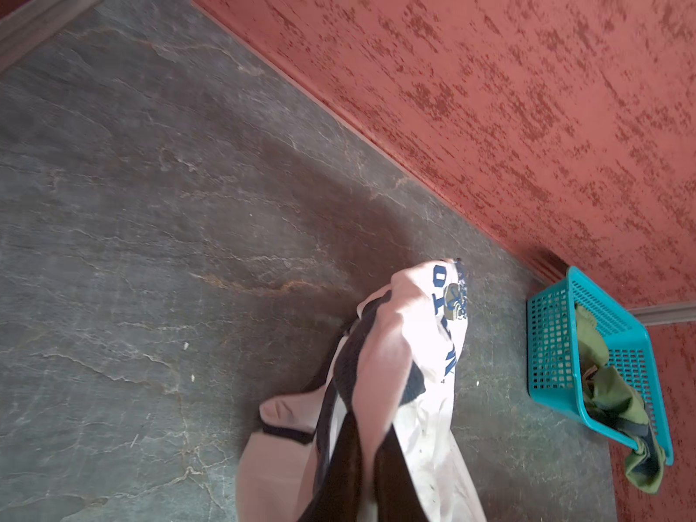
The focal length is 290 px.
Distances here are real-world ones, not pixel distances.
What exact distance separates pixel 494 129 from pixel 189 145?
0.420m

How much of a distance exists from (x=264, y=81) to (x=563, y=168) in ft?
1.559

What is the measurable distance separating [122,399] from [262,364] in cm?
11.6

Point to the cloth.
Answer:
(423, 407)

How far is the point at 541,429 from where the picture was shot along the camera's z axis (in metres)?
0.524

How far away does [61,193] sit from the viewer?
28.1cm

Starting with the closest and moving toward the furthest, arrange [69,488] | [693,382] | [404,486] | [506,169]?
1. [404,486]
2. [69,488]
3. [506,169]
4. [693,382]

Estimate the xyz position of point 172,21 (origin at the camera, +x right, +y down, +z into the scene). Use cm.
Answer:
(-21.8, -27.9, 38.0)

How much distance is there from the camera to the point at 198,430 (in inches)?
11.08

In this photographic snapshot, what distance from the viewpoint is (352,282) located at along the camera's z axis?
40.7 centimetres

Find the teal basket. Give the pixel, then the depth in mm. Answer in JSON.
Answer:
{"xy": [553, 344], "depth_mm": 504}

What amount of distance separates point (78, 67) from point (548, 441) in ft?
2.766

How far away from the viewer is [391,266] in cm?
45.0

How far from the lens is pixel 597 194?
0.468m

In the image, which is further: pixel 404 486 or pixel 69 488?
pixel 69 488

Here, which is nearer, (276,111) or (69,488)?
(69,488)

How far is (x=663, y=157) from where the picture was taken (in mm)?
387

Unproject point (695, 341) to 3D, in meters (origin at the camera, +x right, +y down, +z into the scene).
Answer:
(0.790, 0.171, 0.614)

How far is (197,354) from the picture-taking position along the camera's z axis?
0.976 ft
